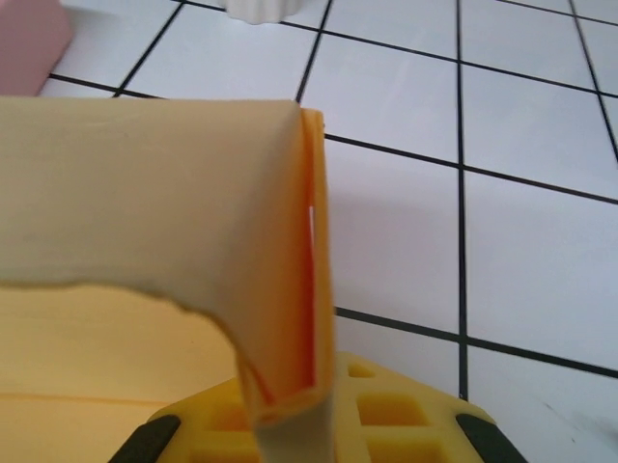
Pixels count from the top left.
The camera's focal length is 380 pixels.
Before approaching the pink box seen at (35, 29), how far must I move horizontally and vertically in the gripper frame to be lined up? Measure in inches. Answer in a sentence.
Go 5.8 inches to the left and 3.2 inches up.

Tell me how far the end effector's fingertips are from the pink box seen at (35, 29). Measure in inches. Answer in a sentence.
It's 9.1 inches.

